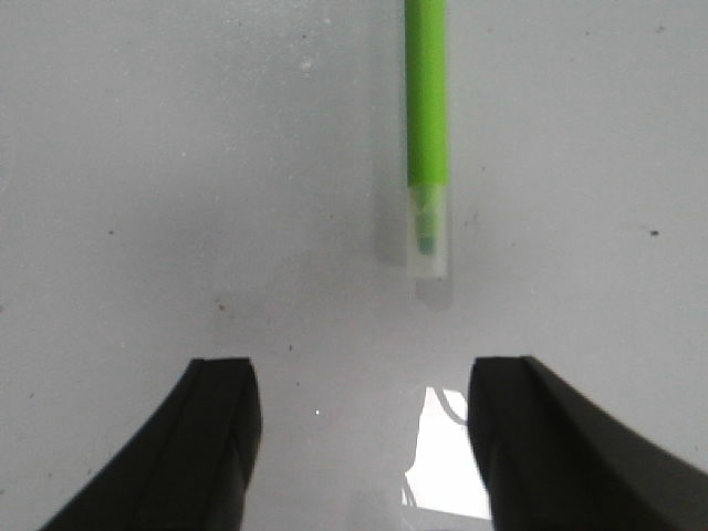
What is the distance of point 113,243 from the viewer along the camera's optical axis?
231mm

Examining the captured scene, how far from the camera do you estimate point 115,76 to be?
234 mm

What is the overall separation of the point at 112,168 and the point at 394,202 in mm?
120

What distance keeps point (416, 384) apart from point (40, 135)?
190mm

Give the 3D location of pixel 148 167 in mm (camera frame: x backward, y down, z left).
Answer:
(-231, -36, 85)

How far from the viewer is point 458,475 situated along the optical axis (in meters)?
0.222

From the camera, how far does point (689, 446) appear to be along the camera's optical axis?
0.218 metres

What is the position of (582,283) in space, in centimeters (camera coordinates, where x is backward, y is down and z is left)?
(-22.2, 1.3, -9.4)

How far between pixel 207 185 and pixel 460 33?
123 millimetres

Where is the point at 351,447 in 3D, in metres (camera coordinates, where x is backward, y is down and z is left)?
(-0.224, 0.080, 0.000)

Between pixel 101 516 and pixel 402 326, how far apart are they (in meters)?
0.162

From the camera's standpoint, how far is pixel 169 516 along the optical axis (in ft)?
0.234

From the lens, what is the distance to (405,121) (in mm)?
228

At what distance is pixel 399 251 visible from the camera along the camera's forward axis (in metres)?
0.226

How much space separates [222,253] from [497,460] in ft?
0.532

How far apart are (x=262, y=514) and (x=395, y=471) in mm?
57

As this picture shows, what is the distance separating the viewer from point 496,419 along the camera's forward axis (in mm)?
92

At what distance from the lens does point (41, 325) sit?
231 mm
